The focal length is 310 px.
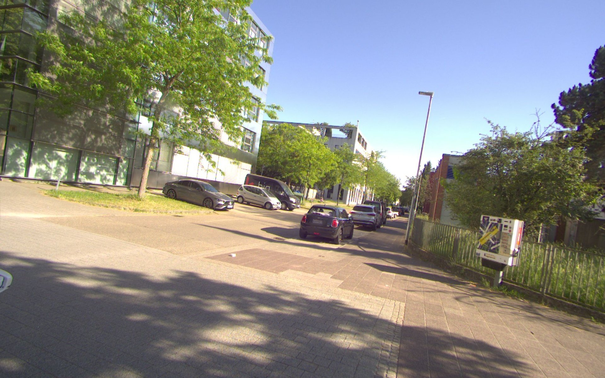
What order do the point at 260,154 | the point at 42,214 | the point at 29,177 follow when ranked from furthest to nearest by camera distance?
the point at 260,154
the point at 29,177
the point at 42,214

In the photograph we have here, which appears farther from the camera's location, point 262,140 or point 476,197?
point 262,140

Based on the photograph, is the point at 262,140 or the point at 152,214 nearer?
the point at 152,214

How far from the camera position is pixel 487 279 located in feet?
26.1

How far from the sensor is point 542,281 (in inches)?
273

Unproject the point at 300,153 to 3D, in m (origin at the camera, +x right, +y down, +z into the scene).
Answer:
(-0.37, -4.88, 35.71)

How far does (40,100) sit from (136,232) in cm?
896

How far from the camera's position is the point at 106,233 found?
7.86 metres

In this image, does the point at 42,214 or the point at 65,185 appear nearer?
the point at 42,214

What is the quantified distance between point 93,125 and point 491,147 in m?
19.9

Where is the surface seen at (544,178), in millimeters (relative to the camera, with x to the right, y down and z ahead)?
(8440, -649, 10890)

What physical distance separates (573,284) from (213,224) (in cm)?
1126

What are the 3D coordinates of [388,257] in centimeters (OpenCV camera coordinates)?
(280, 191, 1034)

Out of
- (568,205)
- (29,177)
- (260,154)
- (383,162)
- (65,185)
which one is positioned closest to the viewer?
(568,205)

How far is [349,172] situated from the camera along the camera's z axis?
153 ft

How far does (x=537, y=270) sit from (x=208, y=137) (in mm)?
16277

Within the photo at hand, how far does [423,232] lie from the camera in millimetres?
11621

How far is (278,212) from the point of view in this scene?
24722mm

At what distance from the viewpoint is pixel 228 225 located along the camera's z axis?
43.0ft

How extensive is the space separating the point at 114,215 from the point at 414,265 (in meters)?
10.3

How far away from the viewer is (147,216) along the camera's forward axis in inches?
487

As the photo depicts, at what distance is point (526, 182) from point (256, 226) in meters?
11.0

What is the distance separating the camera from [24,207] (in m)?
9.59
